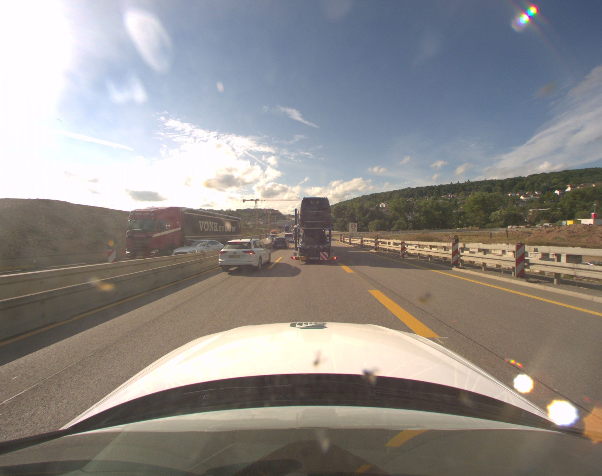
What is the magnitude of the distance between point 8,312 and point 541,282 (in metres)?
12.4

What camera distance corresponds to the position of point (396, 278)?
26.3 ft

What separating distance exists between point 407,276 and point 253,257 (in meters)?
6.15

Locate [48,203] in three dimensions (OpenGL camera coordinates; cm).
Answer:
(-2389, 300, -2096)

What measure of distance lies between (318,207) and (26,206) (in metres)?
24.2

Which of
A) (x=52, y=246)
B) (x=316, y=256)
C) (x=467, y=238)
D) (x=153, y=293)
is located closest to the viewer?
(x=153, y=293)

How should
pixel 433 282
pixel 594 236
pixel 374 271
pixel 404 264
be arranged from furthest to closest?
pixel 594 236, pixel 404 264, pixel 374 271, pixel 433 282

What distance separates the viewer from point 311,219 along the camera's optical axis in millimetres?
13013

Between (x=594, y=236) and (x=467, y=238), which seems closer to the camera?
(x=594, y=236)

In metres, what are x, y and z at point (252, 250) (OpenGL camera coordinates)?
(-2.23, -0.56, -9.48)

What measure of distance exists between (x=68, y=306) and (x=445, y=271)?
1174cm

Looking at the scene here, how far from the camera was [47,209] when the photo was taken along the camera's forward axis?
19.9 m

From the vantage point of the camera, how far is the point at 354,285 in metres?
6.99

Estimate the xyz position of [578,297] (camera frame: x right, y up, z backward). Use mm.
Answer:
(6527, -1440, -5384)

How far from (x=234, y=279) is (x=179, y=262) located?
3.17 metres

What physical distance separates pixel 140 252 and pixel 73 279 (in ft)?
39.6

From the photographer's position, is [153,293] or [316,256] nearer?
[153,293]

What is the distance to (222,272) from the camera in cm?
941

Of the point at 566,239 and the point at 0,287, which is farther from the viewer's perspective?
the point at 566,239

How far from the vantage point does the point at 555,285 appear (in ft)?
21.5

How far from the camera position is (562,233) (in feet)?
195

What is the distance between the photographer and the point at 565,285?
6385 mm

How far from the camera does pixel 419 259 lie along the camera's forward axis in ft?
47.3
